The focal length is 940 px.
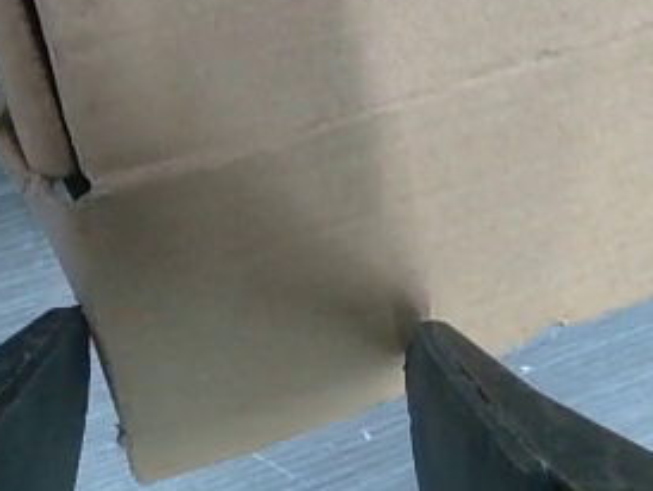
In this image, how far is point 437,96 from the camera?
5.34 inches

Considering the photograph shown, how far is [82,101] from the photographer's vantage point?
120mm

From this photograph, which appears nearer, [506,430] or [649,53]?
[506,430]

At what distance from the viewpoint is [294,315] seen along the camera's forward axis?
144mm

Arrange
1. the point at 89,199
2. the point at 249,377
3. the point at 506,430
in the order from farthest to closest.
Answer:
the point at 249,377, the point at 89,199, the point at 506,430

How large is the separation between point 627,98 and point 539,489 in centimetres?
8.5

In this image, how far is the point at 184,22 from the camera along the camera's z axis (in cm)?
12.0

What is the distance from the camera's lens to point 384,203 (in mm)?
140

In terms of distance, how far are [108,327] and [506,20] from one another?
7.2 cm

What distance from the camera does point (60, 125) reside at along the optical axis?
0.121 m

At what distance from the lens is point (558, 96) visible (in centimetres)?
14.4

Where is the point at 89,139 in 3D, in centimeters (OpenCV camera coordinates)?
(-3.2, -1.4, 12.2)

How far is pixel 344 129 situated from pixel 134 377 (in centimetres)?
4.9

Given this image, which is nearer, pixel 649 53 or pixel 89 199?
pixel 89 199

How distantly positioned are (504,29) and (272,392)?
0.066 metres

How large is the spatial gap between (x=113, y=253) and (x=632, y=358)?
7.17 inches

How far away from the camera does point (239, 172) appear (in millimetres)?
131

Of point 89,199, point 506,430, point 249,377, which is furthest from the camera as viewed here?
point 249,377

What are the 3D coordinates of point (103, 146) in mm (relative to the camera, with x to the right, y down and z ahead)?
(-30, -13, 123)

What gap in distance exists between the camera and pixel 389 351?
0.503 feet

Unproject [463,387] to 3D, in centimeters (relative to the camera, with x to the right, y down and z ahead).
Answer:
(1.6, 1.7, 11.2)

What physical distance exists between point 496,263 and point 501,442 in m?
0.061
